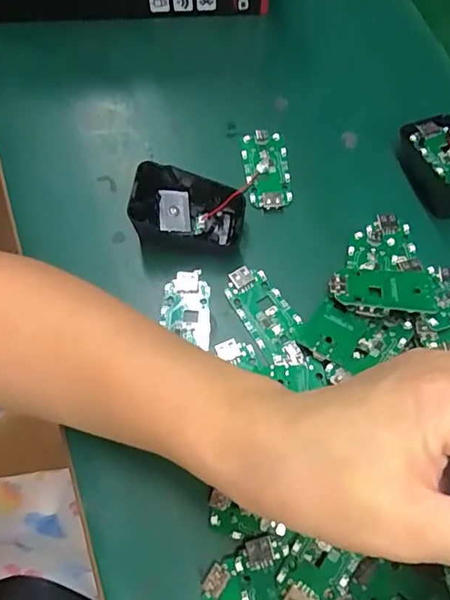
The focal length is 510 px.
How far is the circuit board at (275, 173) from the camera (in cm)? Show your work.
Edge pixels: (261, 129), (272, 210)
Actual size ~ 5.8 cm
Apparent size = sqrt((272 - 261)**2 + (210 - 129)**2) = 82 px
Distance = focal length * actual size / apparent size = 510 * 5.8 / 82 = 36.1 cm
